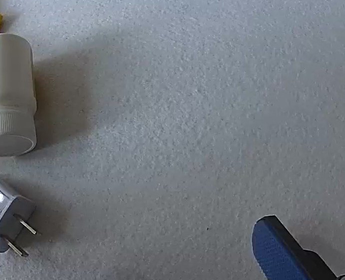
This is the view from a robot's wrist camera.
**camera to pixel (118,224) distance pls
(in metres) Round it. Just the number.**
0.14

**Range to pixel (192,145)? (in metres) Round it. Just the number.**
0.15

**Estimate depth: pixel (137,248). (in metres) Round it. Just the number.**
0.13

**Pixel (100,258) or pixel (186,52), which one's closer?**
pixel (100,258)

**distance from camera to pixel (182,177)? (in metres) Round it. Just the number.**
0.14

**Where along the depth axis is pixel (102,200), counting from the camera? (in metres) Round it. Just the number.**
0.14

